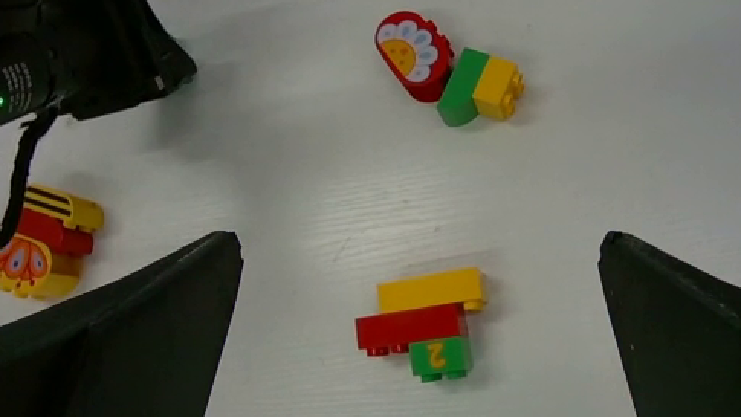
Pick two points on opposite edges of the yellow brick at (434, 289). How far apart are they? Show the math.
Physical span ≈ 6.3 cm
Edge pixels: (378, 291), (481, 289)
Apparent span = √((481 − 378)² + (291 − 289)²) = 103 px
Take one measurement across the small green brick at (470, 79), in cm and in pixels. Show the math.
Physical span ≈ 5.3 cm
Edge pixels: (450, 126), (482, 53)
Apparent span = √((482 − 450)² + (126 − 53)²) = 80 px
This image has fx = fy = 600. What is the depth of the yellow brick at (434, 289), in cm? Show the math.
Depth = focal length × physical span / apparent span = 600 × 6.3 / 103 = 36.7 cm
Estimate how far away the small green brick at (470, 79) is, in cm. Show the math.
Depth = focal length × physical span / apparent span = 600 × 5.3 / 80 = 39.8 cm
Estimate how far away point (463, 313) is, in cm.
36.8
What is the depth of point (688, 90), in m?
0.390
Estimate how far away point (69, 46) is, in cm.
35.6
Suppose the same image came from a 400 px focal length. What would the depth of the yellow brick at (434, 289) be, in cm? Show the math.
Depth = focal length × physical span / apparent span = 400 × 6.3 / 103 = 24.5 cm
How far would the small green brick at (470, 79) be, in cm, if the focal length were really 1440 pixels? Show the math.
Depth = focal length × physical span / apparent span = 1440 × 5.3 / 80 = 95.4 cm
